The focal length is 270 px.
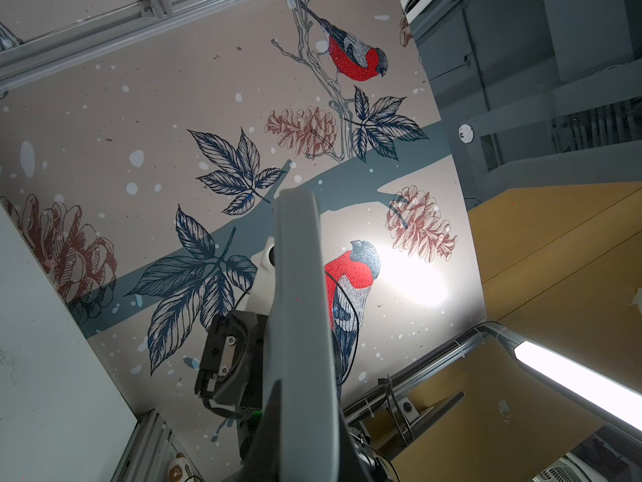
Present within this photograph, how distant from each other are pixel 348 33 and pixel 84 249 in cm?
75.4

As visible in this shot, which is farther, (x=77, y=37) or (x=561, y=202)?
(x=561, y=202)

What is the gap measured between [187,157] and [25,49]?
32.9 centimetres

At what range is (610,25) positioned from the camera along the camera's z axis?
1425 mm

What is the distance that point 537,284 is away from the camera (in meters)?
1.07

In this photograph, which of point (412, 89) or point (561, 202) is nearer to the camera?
point (412, 89)

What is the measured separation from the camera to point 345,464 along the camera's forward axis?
0.203ft

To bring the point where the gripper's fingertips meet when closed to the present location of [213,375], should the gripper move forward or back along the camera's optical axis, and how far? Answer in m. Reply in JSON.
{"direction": "forward", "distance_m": 0.128}

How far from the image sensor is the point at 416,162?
28.09 inches

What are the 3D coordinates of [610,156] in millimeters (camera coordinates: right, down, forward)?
(1381, -381, 1405)

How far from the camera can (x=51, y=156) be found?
50.8 cm

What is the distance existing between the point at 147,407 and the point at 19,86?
700 millimetres

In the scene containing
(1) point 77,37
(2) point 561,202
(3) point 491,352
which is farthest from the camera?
(2) point 561,202

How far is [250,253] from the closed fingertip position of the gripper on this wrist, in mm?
562

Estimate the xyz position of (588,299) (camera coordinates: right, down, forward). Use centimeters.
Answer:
(100.4, 20.3, 111.0)

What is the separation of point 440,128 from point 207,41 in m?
0.59

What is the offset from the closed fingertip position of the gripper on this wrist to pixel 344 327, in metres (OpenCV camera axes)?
(0.069, 0.166, 0.642)

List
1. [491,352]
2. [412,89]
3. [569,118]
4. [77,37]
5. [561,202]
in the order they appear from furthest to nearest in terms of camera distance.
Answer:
1. [569,118]
2. [561,202]
3. [491,352]
4. [412,89]
5. [77,37]

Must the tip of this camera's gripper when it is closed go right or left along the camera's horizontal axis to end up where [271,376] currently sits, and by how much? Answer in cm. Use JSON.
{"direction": "left", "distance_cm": 3.2}

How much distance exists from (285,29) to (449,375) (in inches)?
41.59

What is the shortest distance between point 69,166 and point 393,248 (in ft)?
2.50

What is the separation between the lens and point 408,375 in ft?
2.68

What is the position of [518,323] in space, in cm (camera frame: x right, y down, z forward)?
(70.1, 27.5, 103.4)

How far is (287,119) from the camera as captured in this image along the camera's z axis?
621 mm

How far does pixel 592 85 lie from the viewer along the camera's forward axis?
152.1cm

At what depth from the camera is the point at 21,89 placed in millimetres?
483
